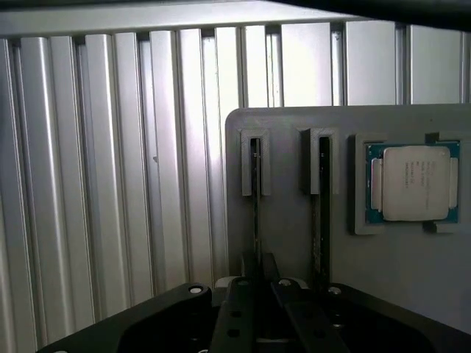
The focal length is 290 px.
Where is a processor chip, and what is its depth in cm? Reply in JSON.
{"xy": [416, 170], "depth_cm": 16.0}
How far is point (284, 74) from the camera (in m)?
0.178
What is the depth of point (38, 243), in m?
0.188
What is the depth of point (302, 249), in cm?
17.7
